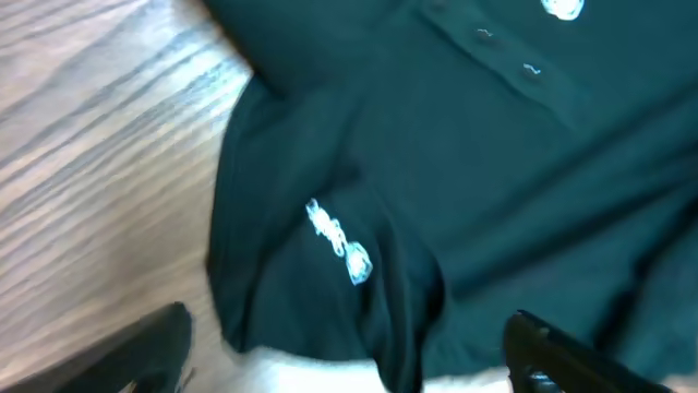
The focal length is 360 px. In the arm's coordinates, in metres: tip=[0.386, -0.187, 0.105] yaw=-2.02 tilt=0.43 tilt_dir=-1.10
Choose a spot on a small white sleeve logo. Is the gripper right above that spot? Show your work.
Small white sleeve logo: at (339, 242)
Spot straight below the gripper: (298, 237)
Gap right in the image: about 0.021 m
Gap up in the image: about -0.003 m
Image right, in the arm's axes = (cos(yaw), sin(yaw)) = (cos(-2.02), sin(-2.02)) = (-0.434, -0.901)
Image up, in the arm's axes = (-sin(yaw), cos(yaw)) = (0.901, -0.434)
Move = gap right * image right + gap up * image up = 0.021 * (-0.434, -0.901) + (-0.003) * (0.901, -0.434) = (-0.012, -0.018) m
New position = tip + move = (0.386, -0.187) + (-0.012, -0.018) = (0.374, -0.205) m
Distance to move = sqrt((-0.012)^2 + (-0.018)^2) = 0.022 m
Lined up (within 0.02 m)? 0.022 >= 0.02, so no
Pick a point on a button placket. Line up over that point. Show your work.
Button placket: at (507, 55)
Spot straight below the gripper: (298, 237)
Gap right in the image: about 0.134 m
Gap up in the image: about 0.109 m
Image right, in the arm's axes = (cos(yaw), sin(yaw)) = (cos(-2.02), sin(-2.02)) = (-0.434, -0.901)
Image up, in the arm's axes = (-sin(yaw), cos(yaw)) = (0.901, -0.434)
Move = gap right * image right + gap up * image up = 0.134 * (-0.434, -0.901) + 0.109 * (0.901, -0.434) = (0.040, -0.168) m
New position = tip + move = (0.386, -0.187) + (0.040, -0.168) = (0.426, -0.355) m
Distance to move = sqrt(0.040^2 + (-0.168)^2) = 0.173 m
Lined up already (within 0.02 m)? 0.173 >= 0.02, so no
